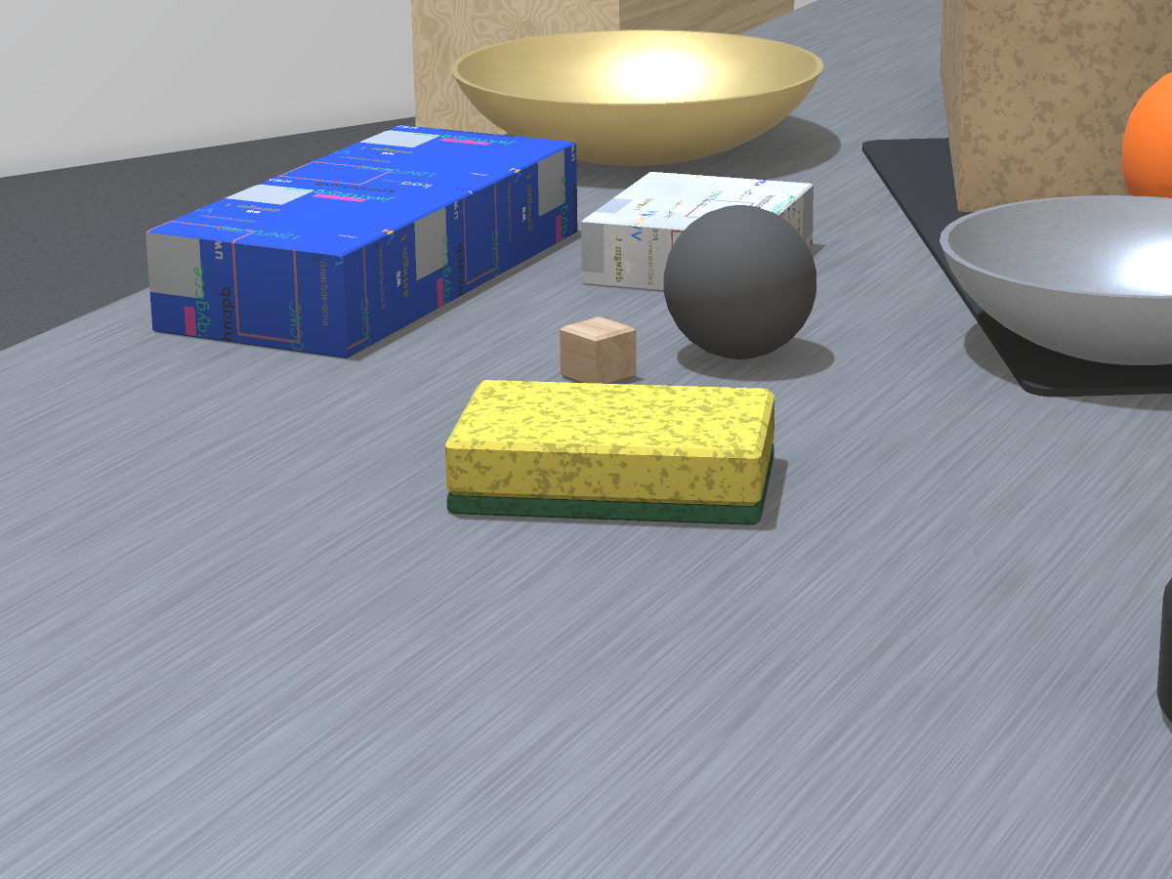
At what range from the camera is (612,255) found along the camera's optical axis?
3.543 ft

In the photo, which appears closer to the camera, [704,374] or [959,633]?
[959,633]

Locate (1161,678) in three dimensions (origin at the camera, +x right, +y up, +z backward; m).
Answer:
(0.150, -0.062, -0.694)

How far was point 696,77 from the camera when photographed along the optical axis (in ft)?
4.509

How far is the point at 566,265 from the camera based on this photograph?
1117mm

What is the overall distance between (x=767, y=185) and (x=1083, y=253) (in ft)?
0.488

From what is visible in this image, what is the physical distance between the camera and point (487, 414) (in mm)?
861

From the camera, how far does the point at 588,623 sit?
0.762 m

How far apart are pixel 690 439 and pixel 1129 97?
1.336 feet

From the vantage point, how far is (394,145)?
1.150 m

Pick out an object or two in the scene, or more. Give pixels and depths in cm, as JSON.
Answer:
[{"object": "ball", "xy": [739, 281], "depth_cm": 95.9}, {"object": "box", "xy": [361, 239], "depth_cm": 100.4}]

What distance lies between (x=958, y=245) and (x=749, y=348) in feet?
0.322

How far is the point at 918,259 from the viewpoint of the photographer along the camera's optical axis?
44.03 inches

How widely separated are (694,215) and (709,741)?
430 mm

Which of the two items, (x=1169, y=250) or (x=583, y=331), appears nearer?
(x=583, y=331)

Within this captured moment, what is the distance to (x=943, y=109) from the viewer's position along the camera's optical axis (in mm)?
1387

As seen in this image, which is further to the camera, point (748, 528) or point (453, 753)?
point (748, 528)

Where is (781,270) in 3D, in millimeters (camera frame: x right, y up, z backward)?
(71, 61, -963)
